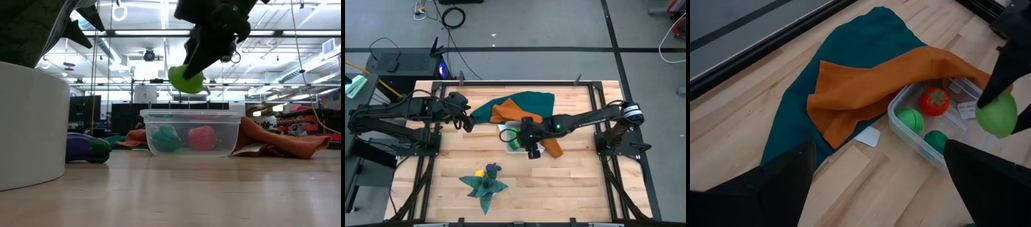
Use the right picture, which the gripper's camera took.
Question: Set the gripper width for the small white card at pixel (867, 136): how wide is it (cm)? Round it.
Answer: Around 3 cm.

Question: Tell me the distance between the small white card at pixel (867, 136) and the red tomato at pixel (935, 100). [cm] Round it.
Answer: Around 14 cm.

